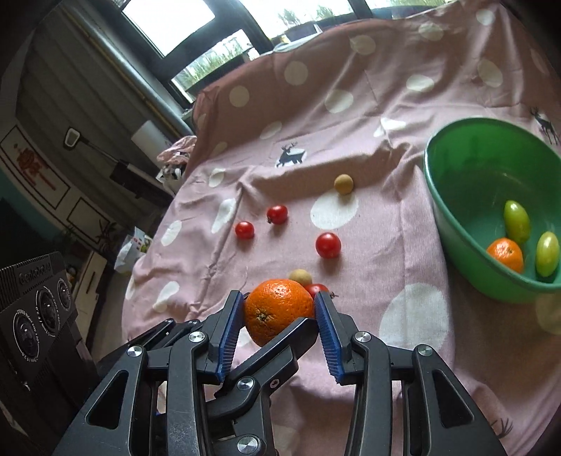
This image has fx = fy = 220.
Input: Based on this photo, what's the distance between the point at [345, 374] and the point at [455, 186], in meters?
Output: The Euclidean distance from the point at [345, 374] to the point at [455, 186] measures 0.244 meters.
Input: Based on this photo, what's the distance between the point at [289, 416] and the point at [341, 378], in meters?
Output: The Euclidean distance from the point at [289, 416] to the point at [341, 378] measures 0.118 meters.
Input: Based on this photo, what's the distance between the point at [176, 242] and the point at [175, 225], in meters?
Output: The Euclidean distance from the point at [176, 242] to the point at [175, 225] measures 0.065 meters.
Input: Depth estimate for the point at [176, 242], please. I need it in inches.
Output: In this image, the depth of the point at [176, 242] is roughly 16.9 inches.
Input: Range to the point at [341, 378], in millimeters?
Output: Looking through the camera, the point at [341, 378] is about 64 millimeters away.
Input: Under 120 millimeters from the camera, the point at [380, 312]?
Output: no
